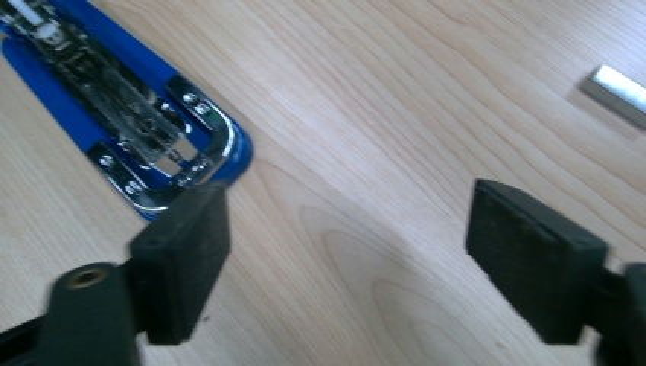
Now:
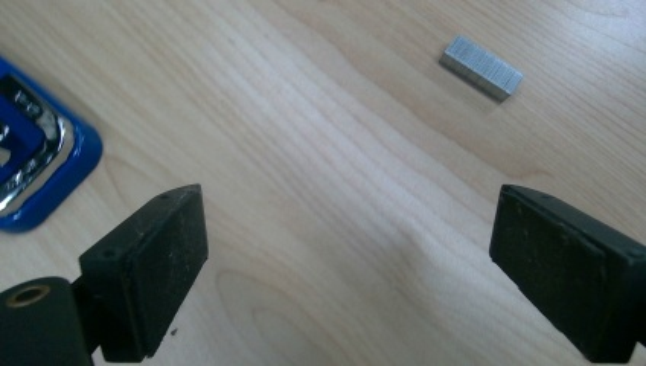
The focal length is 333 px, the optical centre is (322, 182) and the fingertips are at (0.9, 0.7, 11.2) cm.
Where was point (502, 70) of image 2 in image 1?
[644, 100]
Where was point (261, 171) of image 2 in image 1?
[413, 183]
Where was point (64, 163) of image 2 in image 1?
[224, 164]
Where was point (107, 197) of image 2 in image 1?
[259, 199]
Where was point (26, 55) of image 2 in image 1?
[180, 58]
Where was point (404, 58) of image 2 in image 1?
[545, 83]
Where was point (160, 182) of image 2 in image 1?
[311, 187]
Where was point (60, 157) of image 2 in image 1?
[225, 158]
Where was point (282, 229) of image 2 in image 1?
[437, 242]
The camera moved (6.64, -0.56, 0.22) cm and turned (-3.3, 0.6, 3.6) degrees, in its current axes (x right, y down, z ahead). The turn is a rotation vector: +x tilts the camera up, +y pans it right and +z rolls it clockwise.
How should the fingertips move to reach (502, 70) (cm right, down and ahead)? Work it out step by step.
Match in image 1: (644, 100)
Lens distortion: small
Corrected for the turn = (644, 100) rotated by (3.3, -0.6, -3.6) degrees = (637, 60)
Parallax in x = 637 - 502 = 135 px
Pixels from centre = 637 - 322 = 315 px
Depth = (focal length · move right - pixels from centre · move ahead) / parallax = (333 · 6.64 - 315 · 0.22) / 135 = (2211.12 - 69.3) / 135 = 2141.82 / 135 = 15.9 cm
Right of the camera = (x - centre x) · depth / focal length = (502 - 322) · 15.9 / 333 = 8.6 cm
Down from the camera = (y - centre y) · depth / focal length = (70 - 182) · 15.9 / 333 = -5.3 cm
From the fingertips = (right, down, depth) - fingertips = (8.6, -5.3, 15.9) - (0.9, 0.7, 11.2) = (7.7, -6.0, 4.7) cm
Would closing now pinch that exact spot? no
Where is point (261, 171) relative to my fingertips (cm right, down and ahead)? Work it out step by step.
Match in image 1: (413, 183)
Lens distortion: small
Corrected for the turn = (413, 183) rotated by (3.3, -0.6, -3.6) degrees = (409, 158)
Parallax in x = 409 - 261 = 148 px
Pixels from centre = 409 - 322 = 87 px
Depth = (focal length · move right - pixels from centre · move ahead) / parallax = (333 · 6.64 - 87 · 0.22) / 148 = (2211.12 - 19.14) / 148 = 2191.98 / 148 = 14.8 cm
Right of the camera = (x - centre x) · depth / focal length = (261 - 322) · 14.8 / 333 = -2.7 cm
Down from the camera = (y - centre y) · depth / focal length = (171 - 182) · 14.8 / 333 = -0.5 cm
From the fingertips = (right, down, depth) - fingertips = (-2.7, -0.5, 14.8) - (0.9, 0.7, 11.2) = (-3.6, -1.2, 3.6) cm
Would closing now pinch that exact spot? no
